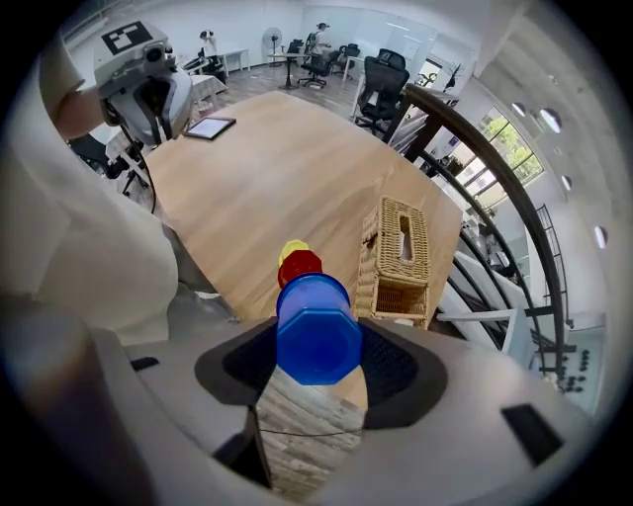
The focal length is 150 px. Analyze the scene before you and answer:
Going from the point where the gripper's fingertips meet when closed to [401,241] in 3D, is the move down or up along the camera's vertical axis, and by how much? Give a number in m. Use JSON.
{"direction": "up", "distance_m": 0.065}

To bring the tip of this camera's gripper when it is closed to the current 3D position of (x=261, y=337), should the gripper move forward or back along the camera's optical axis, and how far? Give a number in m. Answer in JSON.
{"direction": "back", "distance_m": 0.028}

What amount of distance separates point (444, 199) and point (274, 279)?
0.708 metres

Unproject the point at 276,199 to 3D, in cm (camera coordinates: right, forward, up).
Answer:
(-11.6, 38.1, 13.0)

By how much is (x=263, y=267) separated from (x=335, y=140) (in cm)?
52.8

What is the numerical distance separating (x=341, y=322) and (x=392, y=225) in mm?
257

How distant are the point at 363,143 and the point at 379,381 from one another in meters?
0.698

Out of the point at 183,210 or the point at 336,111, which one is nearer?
the point at 183,210

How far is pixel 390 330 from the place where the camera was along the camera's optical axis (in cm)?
8.1

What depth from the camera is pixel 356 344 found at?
91mm

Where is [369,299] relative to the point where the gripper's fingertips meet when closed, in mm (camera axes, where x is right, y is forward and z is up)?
(100, 157, -45)

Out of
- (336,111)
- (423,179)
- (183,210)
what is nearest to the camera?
(183,210)

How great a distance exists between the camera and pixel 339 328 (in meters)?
0.090

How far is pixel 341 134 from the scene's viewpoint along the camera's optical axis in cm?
52.6

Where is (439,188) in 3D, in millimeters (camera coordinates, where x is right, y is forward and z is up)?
(523, 525, 259)

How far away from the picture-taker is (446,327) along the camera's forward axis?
3.681 ft

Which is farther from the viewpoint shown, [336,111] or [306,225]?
[336,111]

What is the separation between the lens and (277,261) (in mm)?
330

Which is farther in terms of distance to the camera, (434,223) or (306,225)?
(434,223)

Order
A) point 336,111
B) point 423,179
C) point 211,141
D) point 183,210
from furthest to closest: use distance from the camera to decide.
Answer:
1. point 336,111
2. point 423,179
3. point 211,141
4. point 183,210

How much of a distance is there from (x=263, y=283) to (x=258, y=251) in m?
0.074

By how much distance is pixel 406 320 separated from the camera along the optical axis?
0.253 m

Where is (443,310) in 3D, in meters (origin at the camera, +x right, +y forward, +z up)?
(1.117, 1.062, -0.573)

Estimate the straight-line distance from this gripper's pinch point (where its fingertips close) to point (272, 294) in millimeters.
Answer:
226

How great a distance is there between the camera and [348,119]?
1998 mm

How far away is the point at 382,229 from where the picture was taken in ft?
0.920

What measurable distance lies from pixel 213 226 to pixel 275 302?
0.247m
